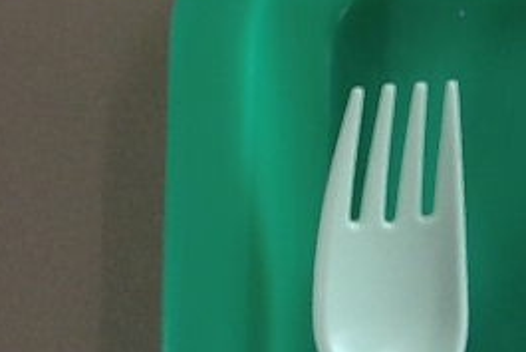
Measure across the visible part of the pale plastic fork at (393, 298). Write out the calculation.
Real size ≈ 2.4 cm
Edge pixels: (314, 298), (465, 298)
Apparent size = 465 - 314 = 151 px
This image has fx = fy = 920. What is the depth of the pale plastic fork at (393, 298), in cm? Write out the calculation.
Depth = focal length * real size / apparent size = 920 * 2.4 / 151 = 14.6 cm
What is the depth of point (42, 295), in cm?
18.7
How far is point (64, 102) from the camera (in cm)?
18.6
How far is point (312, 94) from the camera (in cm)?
17.3
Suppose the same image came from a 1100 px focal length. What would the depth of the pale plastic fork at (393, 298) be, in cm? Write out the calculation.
Depth = focal length * real size / apparent size = 1100 * 2.4 / 151 = 17.5 cm
